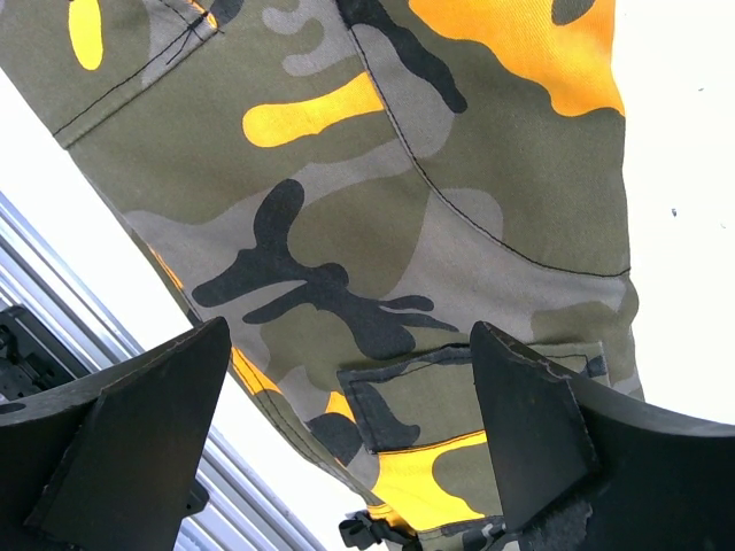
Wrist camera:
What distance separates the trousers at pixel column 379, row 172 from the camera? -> 198mm
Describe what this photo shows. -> A camouflage-patterned garment with pockets and dark stitching lies on a white surface. Two black gripper fingers reach in from the lower left and lower right. Silvery metal rails with a black fitting are visible at the lower left.
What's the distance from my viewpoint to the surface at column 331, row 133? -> 192mm
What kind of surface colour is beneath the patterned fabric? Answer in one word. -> White
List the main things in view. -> A camouflage garment, a white surface, two black gripper fingers, silvery metal rails and a black fitting on the rails.
